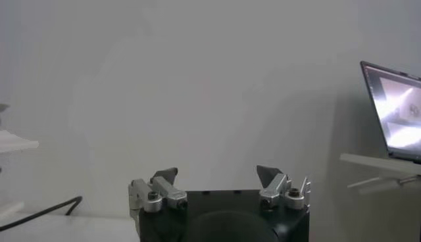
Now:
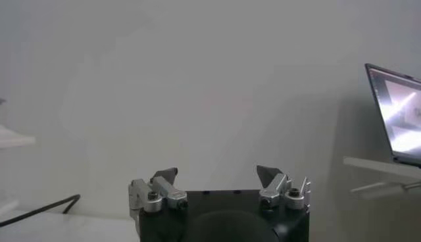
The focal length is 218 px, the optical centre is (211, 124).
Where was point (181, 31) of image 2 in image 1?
[178, 34]
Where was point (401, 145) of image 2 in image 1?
[396, 140]
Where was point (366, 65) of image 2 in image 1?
[361, 63]
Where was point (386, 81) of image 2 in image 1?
[381, 79]
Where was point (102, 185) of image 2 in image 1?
[104, 187]
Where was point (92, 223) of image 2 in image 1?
[94, 224]
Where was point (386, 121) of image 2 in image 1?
[381, 117]
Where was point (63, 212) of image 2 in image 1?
[66, 213]
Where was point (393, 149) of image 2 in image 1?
[388, 145]
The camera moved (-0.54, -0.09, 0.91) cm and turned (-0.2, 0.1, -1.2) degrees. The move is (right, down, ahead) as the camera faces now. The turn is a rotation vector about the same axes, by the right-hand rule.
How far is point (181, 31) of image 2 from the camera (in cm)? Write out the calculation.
Same point in image 1: (178, 34)
Lens distortion: small
With the camera's turn undone = (178, 34) rotated by (0.2, -0.1, 1.2) degrees = (179, 32)
Shift in x = 179 - 181 = -2 px, too small to triangulate
Estimated depth ≈ 51.5 cm
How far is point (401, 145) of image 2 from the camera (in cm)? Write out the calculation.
Same point in image 1: (396, 140)
Lens distortion: small
With the camera's turn undone = (396, 140) rotated by (0.2, -0.1, 1.2) degrees = (395, 143)
Shift in x = 395 - 401 = -6 px, too small to triangulate
Estimated depth ≈ 47.3 cm
